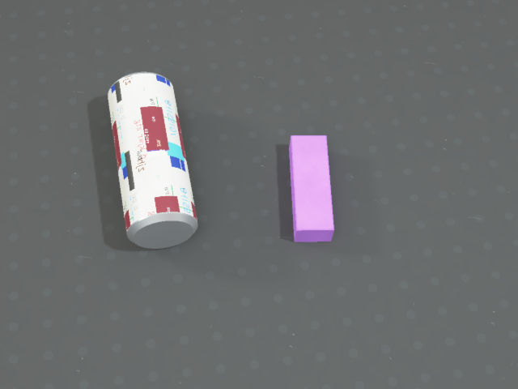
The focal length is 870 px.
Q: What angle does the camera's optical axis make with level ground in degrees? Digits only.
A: 61
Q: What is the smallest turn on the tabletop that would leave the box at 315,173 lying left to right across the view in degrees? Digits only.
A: 88
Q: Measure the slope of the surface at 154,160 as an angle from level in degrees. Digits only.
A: 3
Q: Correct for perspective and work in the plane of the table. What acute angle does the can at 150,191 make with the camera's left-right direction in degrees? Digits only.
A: 79
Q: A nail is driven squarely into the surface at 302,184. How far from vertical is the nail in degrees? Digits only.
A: 0
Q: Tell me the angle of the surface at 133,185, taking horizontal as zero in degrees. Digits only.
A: 40
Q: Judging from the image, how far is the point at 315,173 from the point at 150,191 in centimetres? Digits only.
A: 13.4
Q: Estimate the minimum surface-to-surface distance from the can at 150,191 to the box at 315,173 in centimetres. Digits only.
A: 7.5
